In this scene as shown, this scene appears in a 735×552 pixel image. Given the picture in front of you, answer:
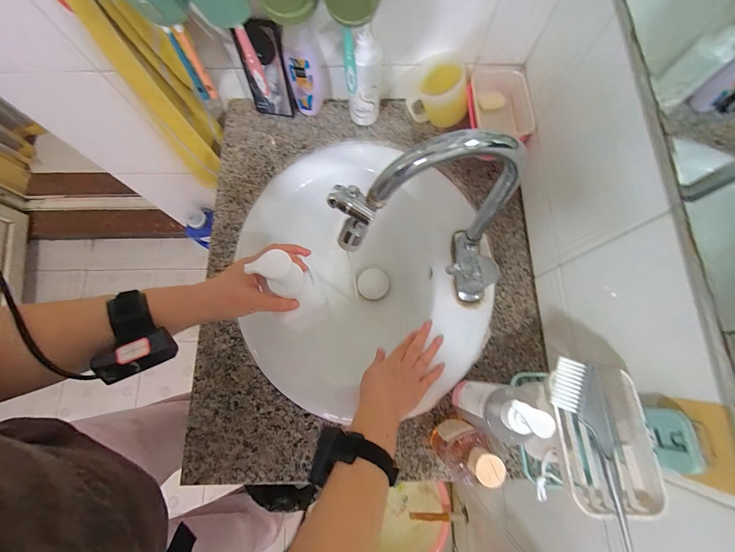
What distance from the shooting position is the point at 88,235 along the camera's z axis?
4.498 ft

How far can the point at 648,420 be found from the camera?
305 millimetres

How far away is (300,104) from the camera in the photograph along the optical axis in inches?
24.23

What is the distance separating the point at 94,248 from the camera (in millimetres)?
1386

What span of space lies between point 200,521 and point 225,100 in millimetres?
841

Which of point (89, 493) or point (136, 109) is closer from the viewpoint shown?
point (89, 493)

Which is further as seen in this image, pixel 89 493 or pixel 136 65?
pixel 136 65

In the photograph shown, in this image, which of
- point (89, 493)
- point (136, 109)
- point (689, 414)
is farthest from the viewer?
point (136, 109)

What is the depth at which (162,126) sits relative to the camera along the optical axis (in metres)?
0.687

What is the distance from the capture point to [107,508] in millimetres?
252

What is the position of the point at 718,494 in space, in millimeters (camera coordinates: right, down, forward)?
(293, 183, 260)

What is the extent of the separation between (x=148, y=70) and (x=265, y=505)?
3.456 ft

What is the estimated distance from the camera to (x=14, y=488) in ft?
0.654

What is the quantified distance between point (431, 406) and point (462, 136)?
0.395 metres

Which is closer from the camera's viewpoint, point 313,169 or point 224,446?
point 224,446

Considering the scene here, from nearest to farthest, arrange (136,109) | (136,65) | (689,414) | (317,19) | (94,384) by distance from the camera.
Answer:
(689,414), (317,19), (136,65), (136,109), (94,384)

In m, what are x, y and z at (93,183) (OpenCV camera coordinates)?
(-1.243, -0.419, 1.411)

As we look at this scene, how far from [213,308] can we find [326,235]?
0.319m

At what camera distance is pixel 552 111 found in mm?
487

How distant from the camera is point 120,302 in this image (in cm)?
34.2

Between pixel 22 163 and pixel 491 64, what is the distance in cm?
184.1

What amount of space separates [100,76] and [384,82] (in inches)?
21.20

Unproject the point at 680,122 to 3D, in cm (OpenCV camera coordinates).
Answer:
(62.8, -30.8, 62.6)
